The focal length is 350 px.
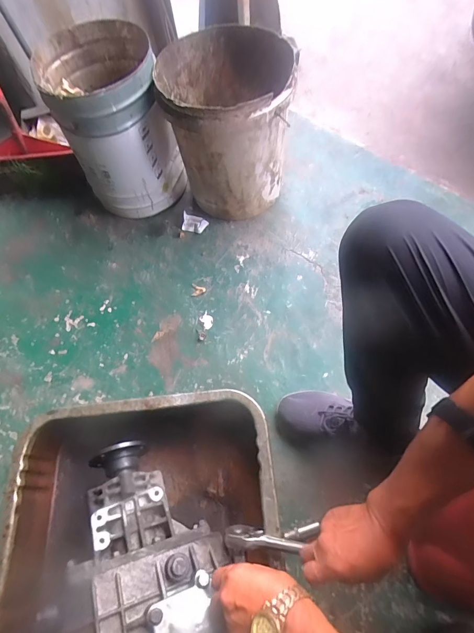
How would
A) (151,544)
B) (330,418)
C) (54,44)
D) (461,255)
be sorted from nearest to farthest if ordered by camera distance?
(461,255), (151,544), (330,418), (54,44)

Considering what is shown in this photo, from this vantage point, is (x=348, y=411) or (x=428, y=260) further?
(x=348, y=411)

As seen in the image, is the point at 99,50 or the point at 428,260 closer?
the point at 428,260

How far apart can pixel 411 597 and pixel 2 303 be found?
1.013m

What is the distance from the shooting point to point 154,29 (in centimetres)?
106.0

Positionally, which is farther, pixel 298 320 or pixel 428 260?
pixel 298 320

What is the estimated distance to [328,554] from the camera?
0.407 m

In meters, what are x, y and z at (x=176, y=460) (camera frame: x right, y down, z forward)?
(-0.111, 0.265, 0.655)

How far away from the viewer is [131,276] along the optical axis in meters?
0.868

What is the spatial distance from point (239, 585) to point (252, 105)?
729 millimetres

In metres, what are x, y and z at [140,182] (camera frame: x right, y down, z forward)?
(-0.230, -0.322, 0.852)

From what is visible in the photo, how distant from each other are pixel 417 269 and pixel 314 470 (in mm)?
444

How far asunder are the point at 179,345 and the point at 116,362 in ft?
0.456

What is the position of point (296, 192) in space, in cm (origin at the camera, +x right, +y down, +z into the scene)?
(16.1, -33.6, 96.5)

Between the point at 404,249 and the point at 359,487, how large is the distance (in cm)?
46.0

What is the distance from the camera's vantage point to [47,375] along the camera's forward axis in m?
0.776

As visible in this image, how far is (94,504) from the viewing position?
52.0 cm

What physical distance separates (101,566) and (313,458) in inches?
14.67

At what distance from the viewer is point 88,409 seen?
0.627 metres

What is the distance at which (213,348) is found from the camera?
0.776m

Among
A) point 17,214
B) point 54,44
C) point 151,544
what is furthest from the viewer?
point 17,214

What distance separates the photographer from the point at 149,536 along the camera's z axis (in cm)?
51.1

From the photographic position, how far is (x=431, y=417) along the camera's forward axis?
0.362 m
